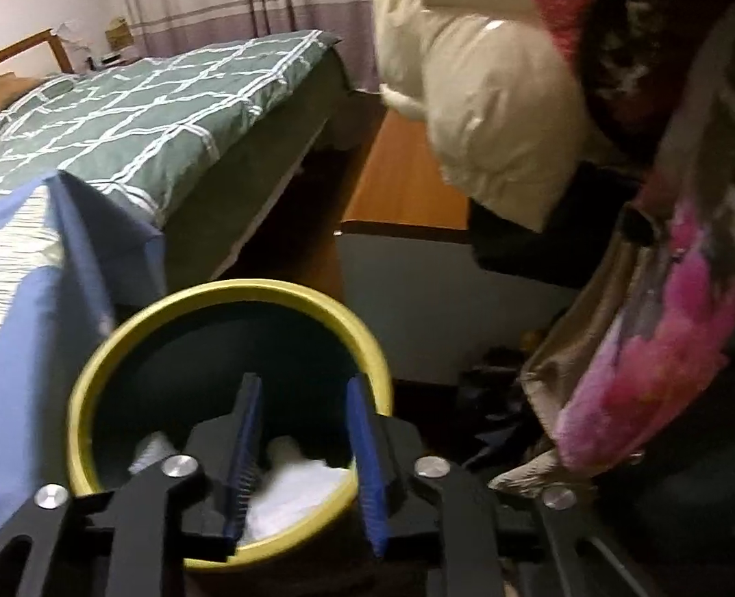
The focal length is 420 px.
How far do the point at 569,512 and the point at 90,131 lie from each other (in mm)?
1562

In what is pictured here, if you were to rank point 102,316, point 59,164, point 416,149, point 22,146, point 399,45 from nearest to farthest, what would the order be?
point 399,45 → point 102,316 → point 416,149 → point 59,164 → point 22,146

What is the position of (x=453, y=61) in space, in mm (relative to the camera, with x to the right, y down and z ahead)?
(57, -143, 226)

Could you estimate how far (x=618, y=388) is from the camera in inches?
6.89

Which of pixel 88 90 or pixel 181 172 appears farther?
pixel 88 90

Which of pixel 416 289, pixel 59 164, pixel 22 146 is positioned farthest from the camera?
pixel 22 146

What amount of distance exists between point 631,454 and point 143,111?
1483mm

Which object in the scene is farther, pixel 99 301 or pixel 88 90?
pixel 88 90

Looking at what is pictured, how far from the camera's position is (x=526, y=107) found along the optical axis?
0.21m

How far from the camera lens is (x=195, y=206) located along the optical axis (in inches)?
38.14

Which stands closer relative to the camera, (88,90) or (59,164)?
(59,164)

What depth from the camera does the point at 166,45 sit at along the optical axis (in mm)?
2613

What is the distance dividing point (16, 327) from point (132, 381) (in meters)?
0.11

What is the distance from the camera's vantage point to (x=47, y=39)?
196.8 cm

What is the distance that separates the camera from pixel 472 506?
0.07 metres

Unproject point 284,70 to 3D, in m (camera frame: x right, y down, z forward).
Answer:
(-0.288, -0.860, 1.396)

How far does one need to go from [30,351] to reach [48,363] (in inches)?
0.70

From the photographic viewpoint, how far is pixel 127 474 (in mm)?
275

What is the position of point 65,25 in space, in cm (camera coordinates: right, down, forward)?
(-218.7, -208.2, 204.7)

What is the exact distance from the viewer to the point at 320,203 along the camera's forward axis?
1810 mm

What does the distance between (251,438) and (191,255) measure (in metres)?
0.97

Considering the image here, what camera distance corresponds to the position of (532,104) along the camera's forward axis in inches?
7.99

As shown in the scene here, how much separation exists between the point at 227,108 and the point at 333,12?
189.6 cm
